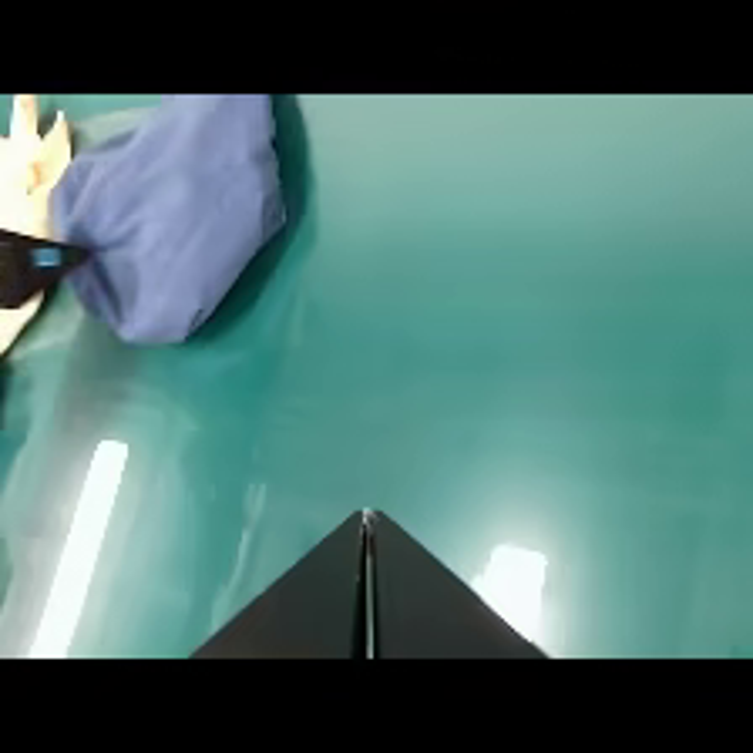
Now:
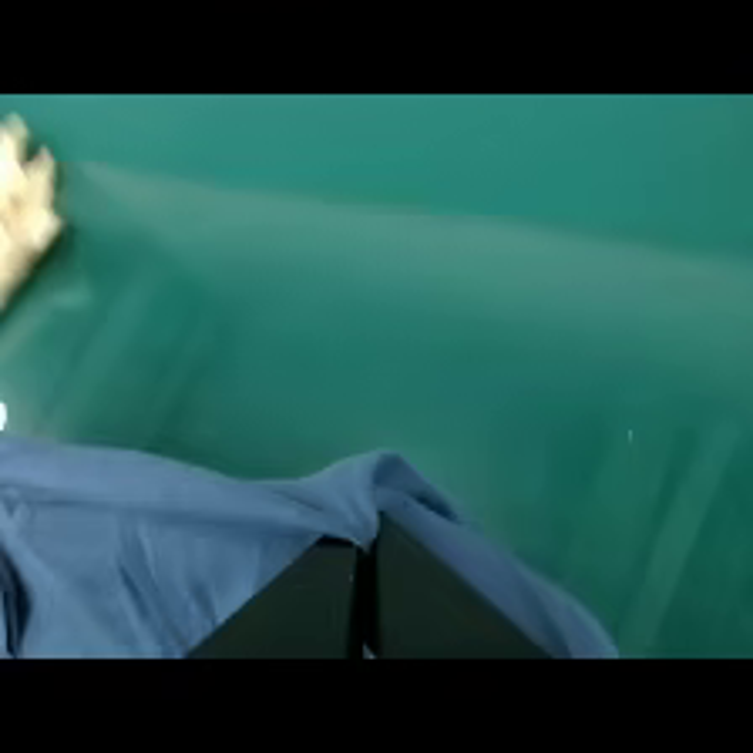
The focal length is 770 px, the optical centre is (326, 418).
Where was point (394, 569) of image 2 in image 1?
on the gripper
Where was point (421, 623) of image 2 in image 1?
on the gripper
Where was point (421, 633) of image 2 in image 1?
on the gripper
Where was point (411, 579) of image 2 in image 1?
on the gripper
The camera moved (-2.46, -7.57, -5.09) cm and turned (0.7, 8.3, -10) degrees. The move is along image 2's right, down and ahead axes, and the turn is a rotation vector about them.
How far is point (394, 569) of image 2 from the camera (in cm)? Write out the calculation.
Same point in image 1: it moves with the camera, so can't triangulate
Estimated depth ≈ 13.7 cm
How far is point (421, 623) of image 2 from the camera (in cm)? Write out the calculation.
Same point in image 1: it moves with the camera, so can't triangulate
Estimated depth ≈ 11.6 cm
